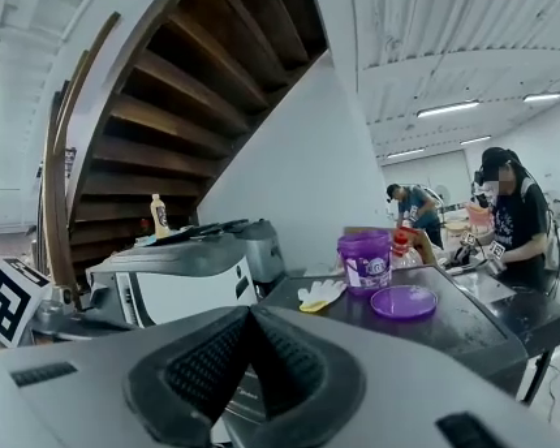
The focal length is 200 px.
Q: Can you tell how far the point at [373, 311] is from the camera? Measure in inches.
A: 18.1
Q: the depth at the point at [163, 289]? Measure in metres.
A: 0.546
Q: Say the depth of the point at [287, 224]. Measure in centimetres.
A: 174.8
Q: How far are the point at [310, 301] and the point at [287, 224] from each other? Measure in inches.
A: 47.7
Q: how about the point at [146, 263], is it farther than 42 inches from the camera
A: No
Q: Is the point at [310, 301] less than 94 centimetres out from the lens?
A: Yes
